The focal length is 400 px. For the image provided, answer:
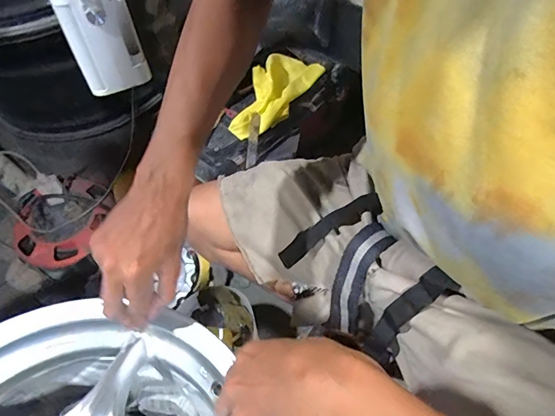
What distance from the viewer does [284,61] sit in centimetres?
82.5

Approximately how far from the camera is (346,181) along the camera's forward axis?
54.1 cm

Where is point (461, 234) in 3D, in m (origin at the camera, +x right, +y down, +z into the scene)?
(0.116, 0.017, 0.250)

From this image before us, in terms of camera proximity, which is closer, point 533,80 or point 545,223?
point 533,80

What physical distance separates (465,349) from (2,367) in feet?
1.559

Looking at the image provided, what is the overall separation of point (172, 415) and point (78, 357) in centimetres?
15.8

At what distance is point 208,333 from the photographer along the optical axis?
1.401 feet

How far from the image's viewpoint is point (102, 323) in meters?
0.452

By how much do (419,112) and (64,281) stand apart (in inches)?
30.57

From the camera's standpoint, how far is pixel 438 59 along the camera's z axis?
21.9 cm

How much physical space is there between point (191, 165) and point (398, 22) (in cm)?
23.3

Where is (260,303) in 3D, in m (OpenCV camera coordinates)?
(-0.034, 0.187, 0.774)

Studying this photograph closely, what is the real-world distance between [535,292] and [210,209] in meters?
0.450

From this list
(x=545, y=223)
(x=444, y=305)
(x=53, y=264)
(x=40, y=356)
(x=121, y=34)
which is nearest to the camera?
(x=545, y=223)

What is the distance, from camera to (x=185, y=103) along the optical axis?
1.285ft

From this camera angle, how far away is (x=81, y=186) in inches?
33.16

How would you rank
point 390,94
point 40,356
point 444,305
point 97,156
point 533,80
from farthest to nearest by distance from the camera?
point 97,156 → point 40,356 → point 444,305 → point 390,94 → point 533,80

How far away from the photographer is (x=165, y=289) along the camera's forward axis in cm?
40.6

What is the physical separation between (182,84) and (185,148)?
6.4 cm

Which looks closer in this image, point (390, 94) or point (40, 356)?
point (390, 94)

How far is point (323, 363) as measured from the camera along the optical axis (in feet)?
0.759

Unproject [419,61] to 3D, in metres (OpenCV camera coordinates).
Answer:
(0.085, -0.087, 0.235)

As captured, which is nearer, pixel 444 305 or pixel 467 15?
pixel 467 15
